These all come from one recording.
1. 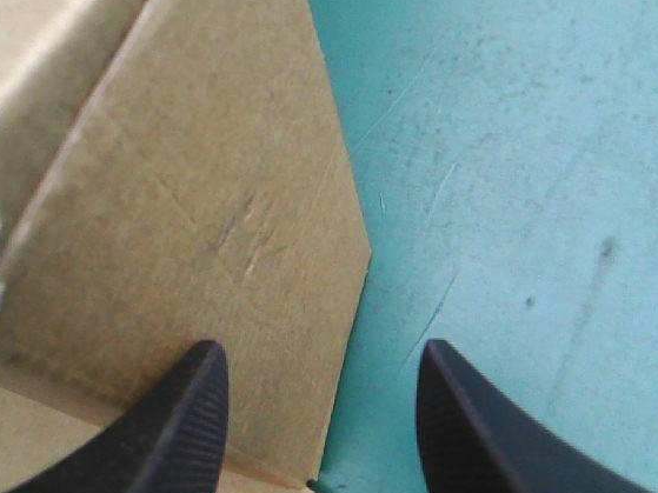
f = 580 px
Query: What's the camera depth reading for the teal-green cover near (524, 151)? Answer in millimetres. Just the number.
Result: 262
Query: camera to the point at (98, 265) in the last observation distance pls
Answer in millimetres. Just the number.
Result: 88
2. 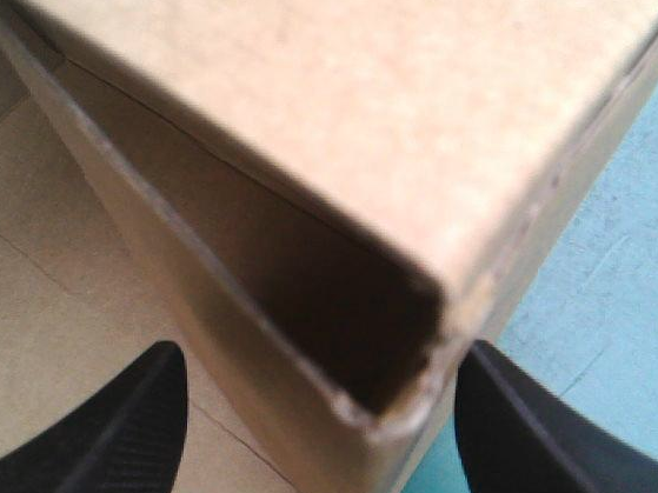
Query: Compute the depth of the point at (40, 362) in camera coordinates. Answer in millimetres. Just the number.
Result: 268
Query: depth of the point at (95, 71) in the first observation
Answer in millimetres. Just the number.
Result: 78
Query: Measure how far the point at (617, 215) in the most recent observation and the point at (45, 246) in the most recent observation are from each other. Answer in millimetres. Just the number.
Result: 272
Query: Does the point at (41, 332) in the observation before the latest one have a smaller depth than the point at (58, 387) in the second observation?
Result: yes
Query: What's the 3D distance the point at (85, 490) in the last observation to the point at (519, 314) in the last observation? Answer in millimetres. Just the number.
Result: 213
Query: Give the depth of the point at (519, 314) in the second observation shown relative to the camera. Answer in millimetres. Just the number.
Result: 254
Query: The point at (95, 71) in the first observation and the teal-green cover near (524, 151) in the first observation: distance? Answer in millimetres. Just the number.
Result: 219
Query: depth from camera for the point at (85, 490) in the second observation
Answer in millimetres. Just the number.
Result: 73
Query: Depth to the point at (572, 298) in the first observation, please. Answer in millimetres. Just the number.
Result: 244
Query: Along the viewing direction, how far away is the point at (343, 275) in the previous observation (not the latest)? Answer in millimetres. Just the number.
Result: 220
